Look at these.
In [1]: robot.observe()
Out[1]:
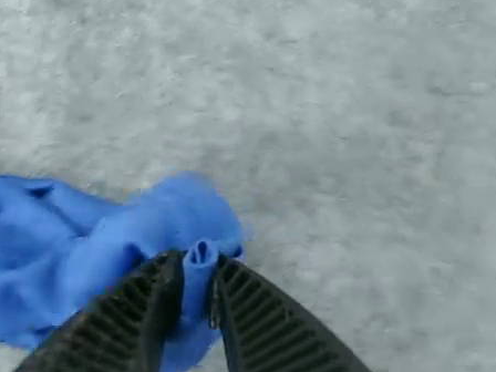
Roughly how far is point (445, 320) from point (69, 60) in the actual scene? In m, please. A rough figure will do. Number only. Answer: 0.22
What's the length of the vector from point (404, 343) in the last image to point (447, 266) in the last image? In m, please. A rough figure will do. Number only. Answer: 0.04
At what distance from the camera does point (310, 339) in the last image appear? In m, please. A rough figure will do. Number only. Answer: 0.10
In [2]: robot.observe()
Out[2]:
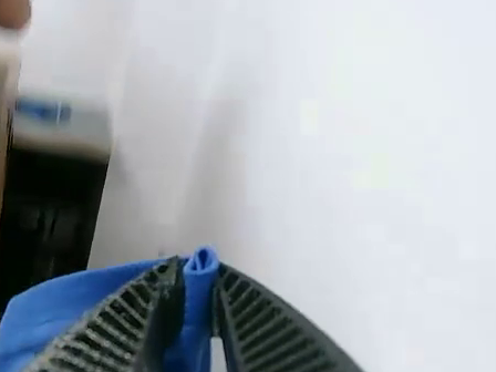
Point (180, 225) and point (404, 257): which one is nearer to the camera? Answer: point (404, 257)
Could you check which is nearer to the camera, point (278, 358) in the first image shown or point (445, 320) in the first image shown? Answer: point (278, 358) in the first image shown
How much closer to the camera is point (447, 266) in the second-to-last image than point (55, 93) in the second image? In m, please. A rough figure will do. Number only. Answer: 1.26
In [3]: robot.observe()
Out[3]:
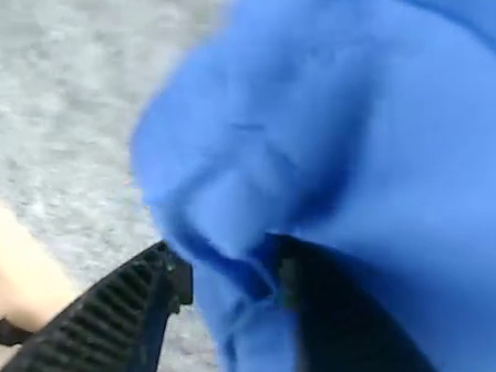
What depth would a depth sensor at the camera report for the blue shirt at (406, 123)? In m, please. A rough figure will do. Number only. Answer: 0.09
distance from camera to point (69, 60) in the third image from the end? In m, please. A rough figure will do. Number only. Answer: 0.23
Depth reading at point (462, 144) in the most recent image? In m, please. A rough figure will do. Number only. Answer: 0.09
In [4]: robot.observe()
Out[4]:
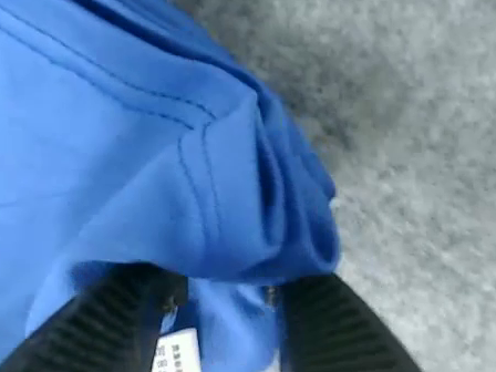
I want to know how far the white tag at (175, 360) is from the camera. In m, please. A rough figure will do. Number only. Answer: 0.15
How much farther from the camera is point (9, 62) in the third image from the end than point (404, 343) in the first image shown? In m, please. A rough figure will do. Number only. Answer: 0.88
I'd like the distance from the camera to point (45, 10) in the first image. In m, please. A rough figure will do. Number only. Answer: 0.23
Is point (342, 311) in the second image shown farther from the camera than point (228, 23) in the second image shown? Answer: no
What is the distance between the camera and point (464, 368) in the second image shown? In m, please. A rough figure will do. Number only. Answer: 0.55
